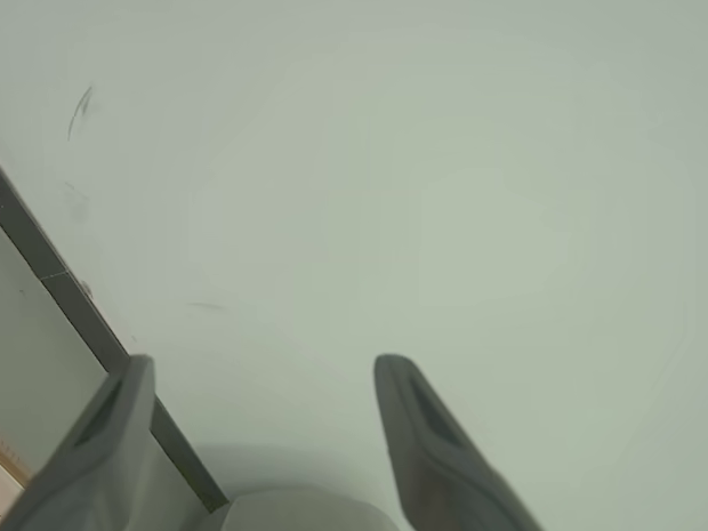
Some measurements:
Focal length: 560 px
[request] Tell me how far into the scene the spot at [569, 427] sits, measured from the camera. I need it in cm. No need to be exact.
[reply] 75
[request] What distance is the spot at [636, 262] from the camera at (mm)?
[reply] 612
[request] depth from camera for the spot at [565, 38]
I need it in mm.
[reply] 500
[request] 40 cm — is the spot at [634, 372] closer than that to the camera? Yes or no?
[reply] no
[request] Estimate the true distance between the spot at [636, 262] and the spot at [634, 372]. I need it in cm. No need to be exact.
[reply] 16
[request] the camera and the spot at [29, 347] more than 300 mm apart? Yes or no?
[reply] yes
